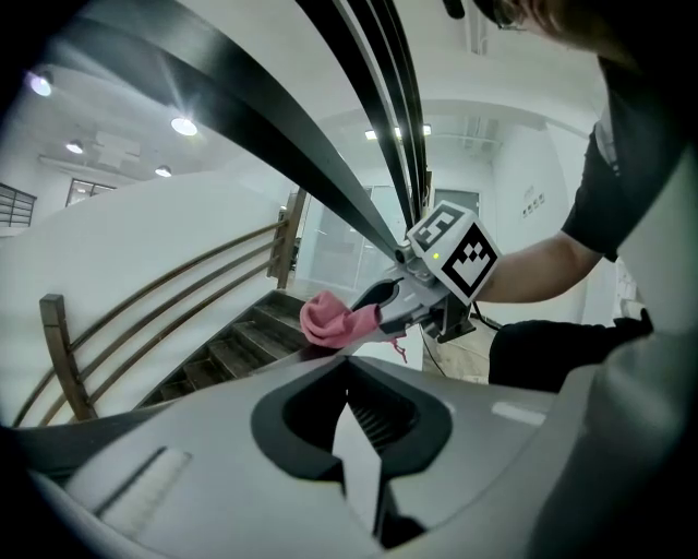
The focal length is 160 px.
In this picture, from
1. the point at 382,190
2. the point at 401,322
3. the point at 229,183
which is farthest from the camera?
the point at 382,190

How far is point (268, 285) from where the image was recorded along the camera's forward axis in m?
1.59

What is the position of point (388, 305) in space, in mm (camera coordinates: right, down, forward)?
(46, 29, 171)

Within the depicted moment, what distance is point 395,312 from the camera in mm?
161

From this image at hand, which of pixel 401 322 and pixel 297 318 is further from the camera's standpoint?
pixel 297 318

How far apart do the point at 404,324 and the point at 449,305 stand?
52 mm

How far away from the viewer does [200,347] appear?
3.207 feet

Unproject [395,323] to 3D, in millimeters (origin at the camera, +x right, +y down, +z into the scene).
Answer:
(52, 48, 165)

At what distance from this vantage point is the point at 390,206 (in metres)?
2.96

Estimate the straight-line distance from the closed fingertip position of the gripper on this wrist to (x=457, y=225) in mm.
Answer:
129

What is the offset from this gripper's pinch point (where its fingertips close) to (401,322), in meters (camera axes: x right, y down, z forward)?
(0.052, -0.006, 0.056)

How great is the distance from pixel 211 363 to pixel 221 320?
359 millimetres

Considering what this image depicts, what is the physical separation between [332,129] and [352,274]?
95.03 inches

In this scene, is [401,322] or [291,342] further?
[291,342]

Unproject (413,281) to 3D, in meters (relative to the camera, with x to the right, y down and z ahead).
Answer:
(0.074, 0.003, 0.170)

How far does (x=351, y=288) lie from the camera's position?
324.1 cm

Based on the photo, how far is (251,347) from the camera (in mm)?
1063

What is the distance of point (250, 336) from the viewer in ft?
3.56

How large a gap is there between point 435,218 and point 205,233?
4.753 ft

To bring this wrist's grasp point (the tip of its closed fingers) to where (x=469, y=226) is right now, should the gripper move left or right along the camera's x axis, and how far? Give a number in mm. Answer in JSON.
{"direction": "right", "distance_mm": 95}

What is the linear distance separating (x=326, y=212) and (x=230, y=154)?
249.1cm

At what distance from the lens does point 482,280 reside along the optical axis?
0.13 m

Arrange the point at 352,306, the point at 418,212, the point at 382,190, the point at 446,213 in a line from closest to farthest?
the point at 446,213 → the point at 352,306 → the point at 418,212 → the point at 382,190

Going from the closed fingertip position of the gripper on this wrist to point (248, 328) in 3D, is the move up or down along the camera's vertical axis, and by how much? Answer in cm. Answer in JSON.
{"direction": "down", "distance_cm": 36.0}

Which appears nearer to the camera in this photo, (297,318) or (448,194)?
(297,318)

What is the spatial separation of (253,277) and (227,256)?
1.064 feet

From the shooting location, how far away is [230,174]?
272.7cm
